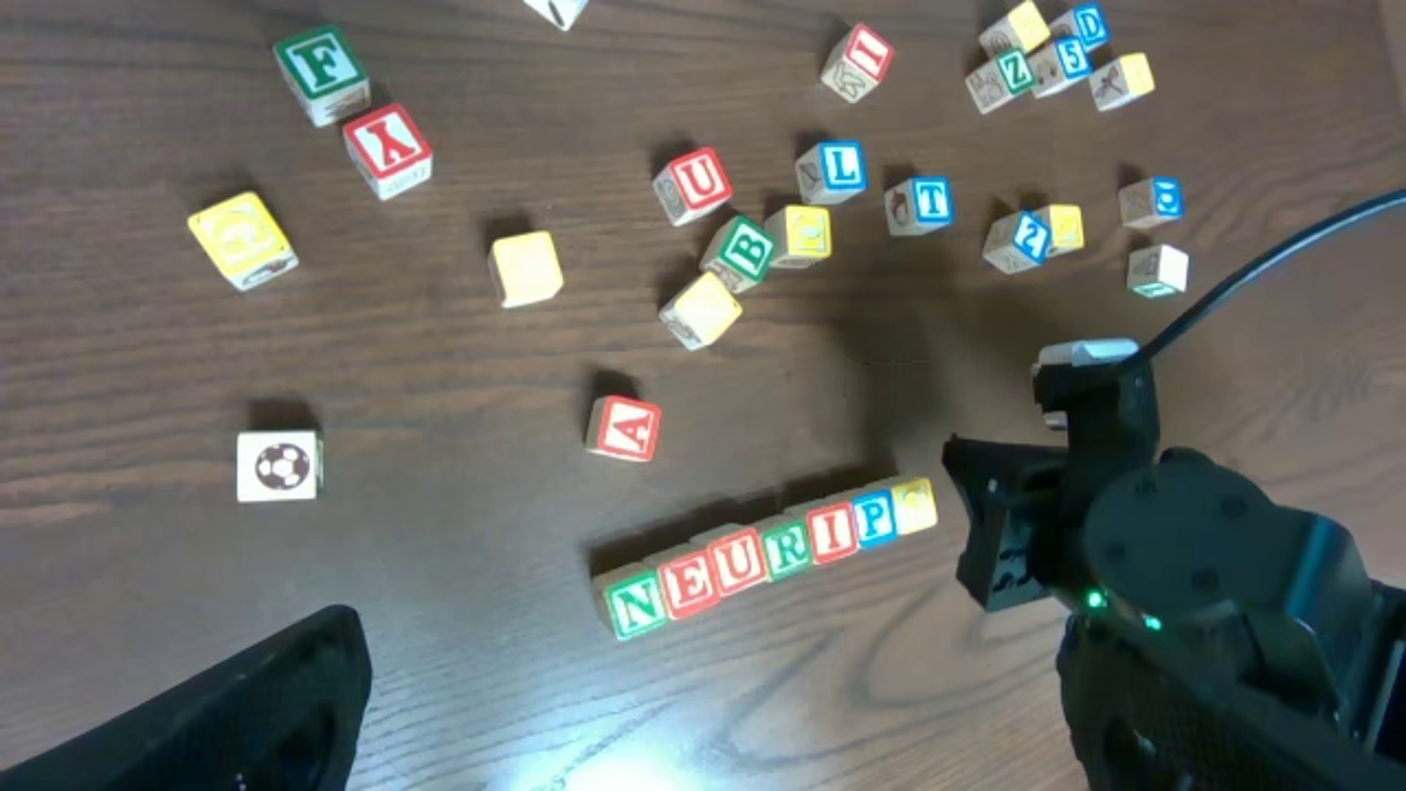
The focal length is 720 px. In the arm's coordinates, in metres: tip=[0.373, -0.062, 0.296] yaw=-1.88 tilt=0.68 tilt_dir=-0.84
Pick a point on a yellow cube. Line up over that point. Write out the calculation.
Yellow cube: pixel (523, 266)
Spot straight below the gripper: (482, 522)
Gap right in the image ≈ 0.011 m
Gap up in the image ≈ 0.130 m
Image right, in the arm's axes = (cos(yaw), sin(yaw)) = (cos(-1.88), sin(-1.88)) = (-0.304, -0.953)
Image up, in the arm's axes = (-sin(yaw), cos(yaw)) = (0.953, -0.304)
Move = gap right * image right + gap up * image up = 0.011 * (-0.304, -0.953) + 0.130 * (0.953, -0.304) = (0.121, -0.050) m
Target = tip + move = (0.373, -0.062) + (0.121, -0.050) = (0.494, -0.112) m
Distance to move = sqrt(0.121^2 + (-0.050)^2) = 0.131 m
Lined up before moving (within 0.02 m)? 0.131 >= 0.02, so no
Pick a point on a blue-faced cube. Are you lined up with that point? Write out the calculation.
Blue-faced cube: pixel (919, 205)
Spot straight below the gripper: (482, 522)
Gap right in the image ≈ 0.257 m
Gap up in the image ≈ 0.202 m
Image right, in the arm's axes = (cos(yaw), sin(yaw)) = (cos(-1.88), sin(-1.88)) = (-0.304, -0.953)
Image up, in the arm's axes = (-sin(yaw), cos(yaw)) = (0.953, -0.304)
Move = gap right * image right + gap up * image up = 0.257 * (-0.304, -0.953) + 0.202 * (0.953, -0.304) = (0.114, -0.306) m
Target = tip + move = (0.373, -0.062) + (0.114, -0.306) = (0.487, -0.368) m
Distance to move = sqrt(0.114^2 + (-0.306)^2) = 0.327 m
Lined up (within 0.02 m)? 0.327 >= 0.02, so no
